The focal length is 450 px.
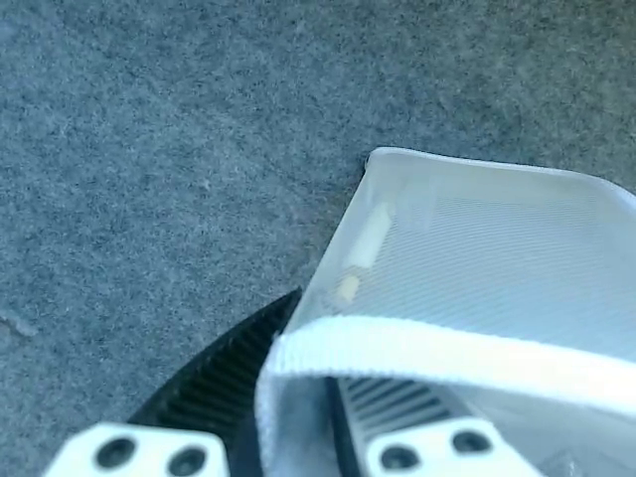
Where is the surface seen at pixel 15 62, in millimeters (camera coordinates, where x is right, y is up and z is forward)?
(-171, 99, 252)

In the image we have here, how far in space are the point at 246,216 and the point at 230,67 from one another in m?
0.086

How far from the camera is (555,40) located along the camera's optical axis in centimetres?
27.0

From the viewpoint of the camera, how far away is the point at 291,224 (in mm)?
259

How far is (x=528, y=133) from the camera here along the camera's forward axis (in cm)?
26.9

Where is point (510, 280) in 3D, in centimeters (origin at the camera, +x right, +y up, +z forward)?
(10.1, -2.3, 23.9)

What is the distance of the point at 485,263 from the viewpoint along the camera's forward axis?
24.2cm

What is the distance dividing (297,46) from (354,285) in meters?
0.142

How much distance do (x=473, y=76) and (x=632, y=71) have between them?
0.326ft

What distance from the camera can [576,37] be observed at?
270 mm

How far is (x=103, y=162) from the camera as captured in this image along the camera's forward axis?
0.830 ft

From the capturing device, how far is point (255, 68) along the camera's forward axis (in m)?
0.260

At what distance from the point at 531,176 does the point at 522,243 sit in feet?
0.138

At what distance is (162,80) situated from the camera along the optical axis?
256 millimetres

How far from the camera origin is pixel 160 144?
0.255m

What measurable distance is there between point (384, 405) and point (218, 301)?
0.585 ft

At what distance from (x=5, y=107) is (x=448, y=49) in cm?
25.6

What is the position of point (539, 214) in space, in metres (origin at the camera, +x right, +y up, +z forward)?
(0.123, 0.013, 0.253)
